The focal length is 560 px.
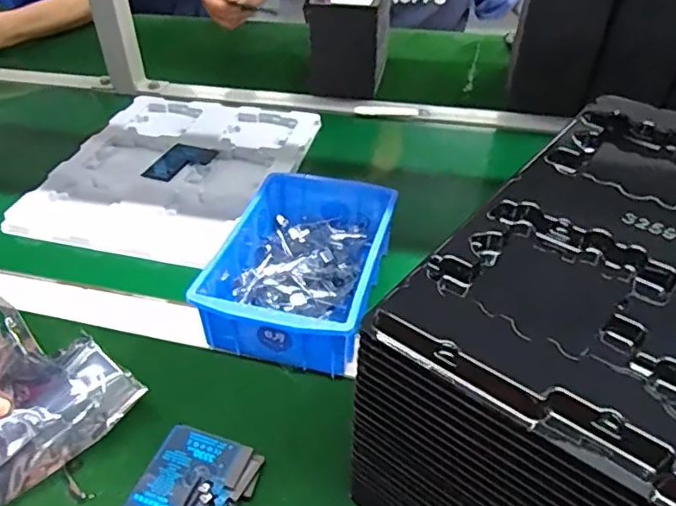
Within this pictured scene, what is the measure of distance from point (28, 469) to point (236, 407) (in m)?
0.151

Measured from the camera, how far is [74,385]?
0.412 meters

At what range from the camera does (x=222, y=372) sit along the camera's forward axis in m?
0.449

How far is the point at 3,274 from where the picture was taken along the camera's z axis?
0.543 meters

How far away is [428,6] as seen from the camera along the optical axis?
1159 mm

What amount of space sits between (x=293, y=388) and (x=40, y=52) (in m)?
0.932

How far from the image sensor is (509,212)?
331mm

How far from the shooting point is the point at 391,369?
27.2 centimetres

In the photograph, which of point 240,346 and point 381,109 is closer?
point 240,346

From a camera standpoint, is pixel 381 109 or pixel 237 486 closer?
pixel 237 486

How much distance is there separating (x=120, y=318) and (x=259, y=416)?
0.197m

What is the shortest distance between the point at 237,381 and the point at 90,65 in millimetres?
910

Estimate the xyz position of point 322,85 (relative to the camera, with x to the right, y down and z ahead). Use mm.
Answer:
(-30, -293, 998)

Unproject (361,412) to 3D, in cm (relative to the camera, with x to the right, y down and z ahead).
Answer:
(1.3, 8.8, 30.9)

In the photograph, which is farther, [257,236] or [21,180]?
[21,180]

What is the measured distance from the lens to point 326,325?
40.6cm

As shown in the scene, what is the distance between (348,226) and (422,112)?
30.6 cm

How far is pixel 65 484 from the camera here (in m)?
0.371

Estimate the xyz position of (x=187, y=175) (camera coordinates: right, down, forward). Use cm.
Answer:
(-18.1, -9.3, 66.8)

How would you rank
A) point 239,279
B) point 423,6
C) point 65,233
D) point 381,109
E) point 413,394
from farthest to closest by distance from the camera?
1. point 423,6
2. point 381,109
3. point 65,233
4. point 239,279
5. point 413,394

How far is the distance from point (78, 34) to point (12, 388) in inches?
36.28

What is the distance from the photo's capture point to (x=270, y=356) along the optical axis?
45.9 centimetres

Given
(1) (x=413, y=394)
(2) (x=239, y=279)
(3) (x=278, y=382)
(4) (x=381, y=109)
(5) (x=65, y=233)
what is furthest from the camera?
(4) (x=381, y=109)
